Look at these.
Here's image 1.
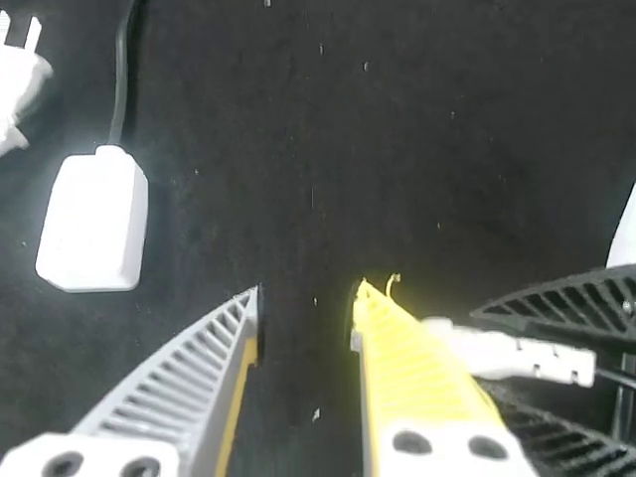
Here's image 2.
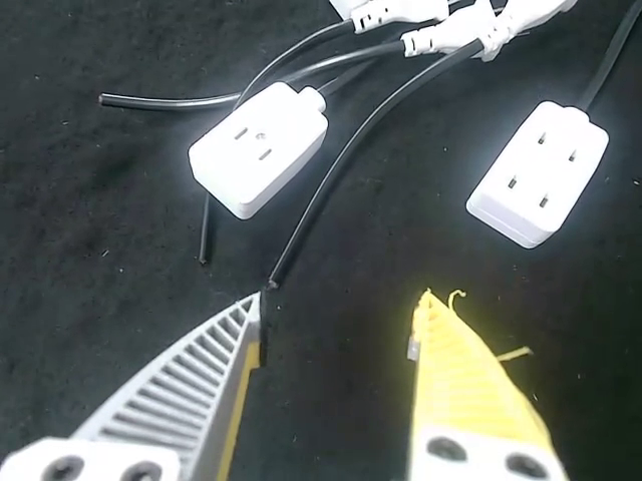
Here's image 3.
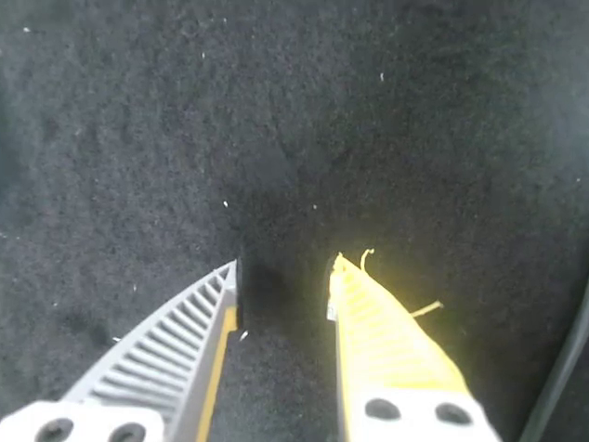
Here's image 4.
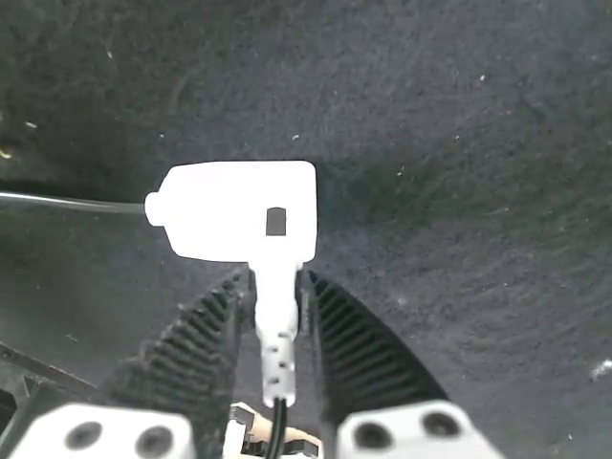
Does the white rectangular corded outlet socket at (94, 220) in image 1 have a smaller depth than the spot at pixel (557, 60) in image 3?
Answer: no
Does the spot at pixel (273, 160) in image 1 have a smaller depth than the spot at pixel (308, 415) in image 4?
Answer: yes
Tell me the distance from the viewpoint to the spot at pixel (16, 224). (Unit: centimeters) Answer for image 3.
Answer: 12.3
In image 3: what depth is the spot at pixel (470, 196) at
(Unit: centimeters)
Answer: 12.7
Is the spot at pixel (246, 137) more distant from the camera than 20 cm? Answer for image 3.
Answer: no
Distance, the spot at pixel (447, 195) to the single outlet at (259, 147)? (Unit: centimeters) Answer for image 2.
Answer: 7.4
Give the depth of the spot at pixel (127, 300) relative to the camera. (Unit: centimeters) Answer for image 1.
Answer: 16.4
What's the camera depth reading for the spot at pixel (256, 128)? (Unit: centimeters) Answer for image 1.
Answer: 18.9
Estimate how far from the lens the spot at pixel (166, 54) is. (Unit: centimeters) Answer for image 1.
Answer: 20.1
